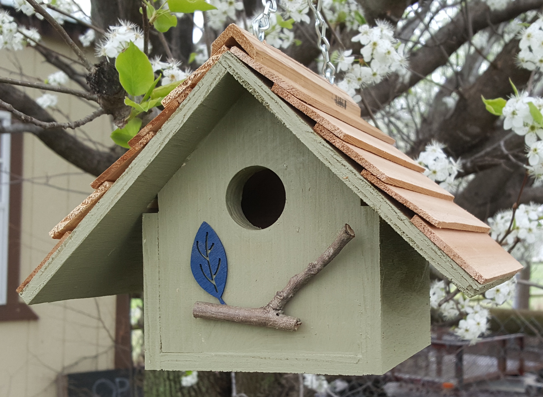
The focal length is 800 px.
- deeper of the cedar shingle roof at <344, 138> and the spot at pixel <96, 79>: spot at pixel <96, 79>
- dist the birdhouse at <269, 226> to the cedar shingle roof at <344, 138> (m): 0.091
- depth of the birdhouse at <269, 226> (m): 0.486
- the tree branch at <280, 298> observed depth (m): 0.460
